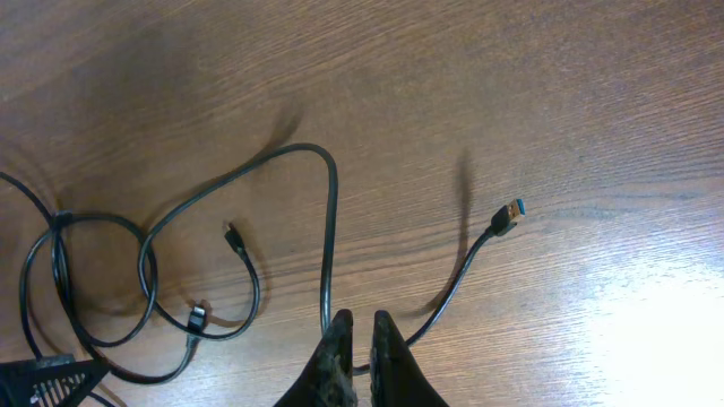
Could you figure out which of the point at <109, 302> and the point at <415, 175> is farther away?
the point at <109, 302>

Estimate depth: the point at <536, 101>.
27.0 centimeters

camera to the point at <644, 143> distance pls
25.8 centimeters

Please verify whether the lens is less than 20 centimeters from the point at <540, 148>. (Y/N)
N

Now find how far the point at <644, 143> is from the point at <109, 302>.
51.6 centimeters

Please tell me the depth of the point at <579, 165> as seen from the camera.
27.0 centimeters

